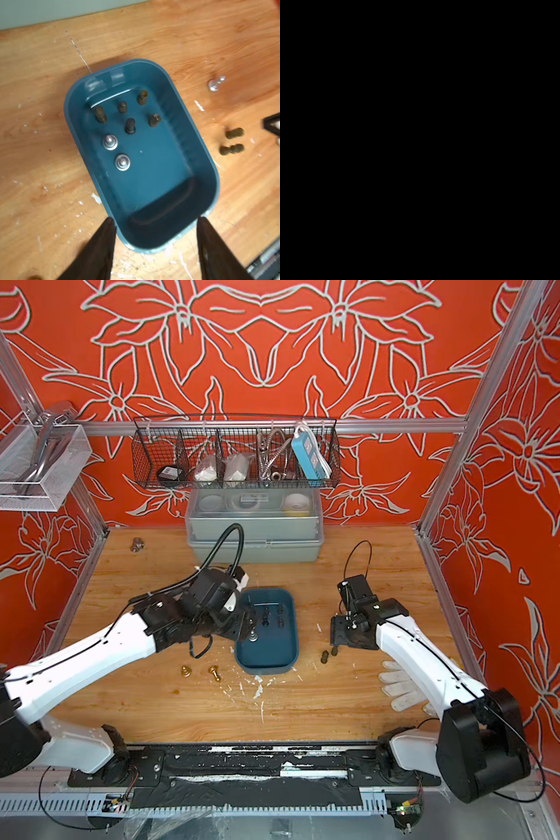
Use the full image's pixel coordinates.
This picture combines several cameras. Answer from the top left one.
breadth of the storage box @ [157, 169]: 16.7 centimeters
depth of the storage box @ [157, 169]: 28.6 centimeters
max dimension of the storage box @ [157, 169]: 24.8 centimeters
